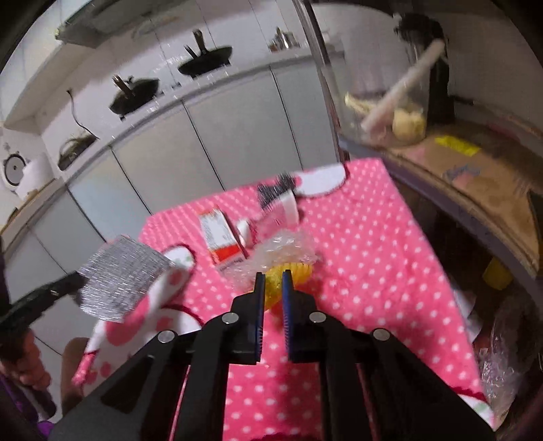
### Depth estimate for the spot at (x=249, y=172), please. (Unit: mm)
959 mm

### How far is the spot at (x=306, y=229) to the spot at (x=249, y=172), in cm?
74.2 cm

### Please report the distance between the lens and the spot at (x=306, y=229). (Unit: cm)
27.6 cm

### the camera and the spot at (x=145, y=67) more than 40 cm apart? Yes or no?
yes

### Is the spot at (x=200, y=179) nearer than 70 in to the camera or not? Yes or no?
yes

